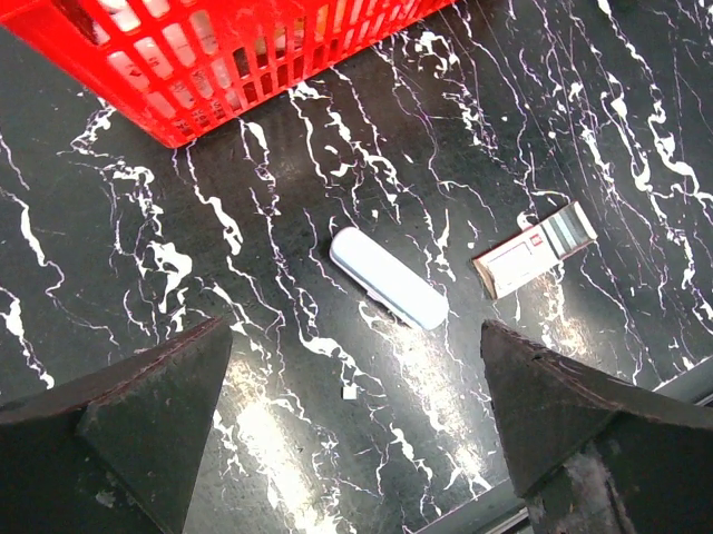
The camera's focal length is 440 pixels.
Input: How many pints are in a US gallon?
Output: 8 pints
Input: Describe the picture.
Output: A pale rounded bar-shaped object and a small box lie on a black surface with white marbling, with a red plastic basket at the top and dark gripper jaws at the lower edges.
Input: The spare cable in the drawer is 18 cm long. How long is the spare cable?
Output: 18 cm
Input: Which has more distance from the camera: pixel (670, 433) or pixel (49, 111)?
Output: Pixel (49, 111)
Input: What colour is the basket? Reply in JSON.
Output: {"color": "red"}
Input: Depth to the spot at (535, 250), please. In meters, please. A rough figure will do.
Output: Approx. 0.38 meters
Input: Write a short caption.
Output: A gripper reaches toward small items on a dark marbled surface.
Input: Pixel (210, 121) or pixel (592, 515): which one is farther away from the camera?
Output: Pixel (210, 121)
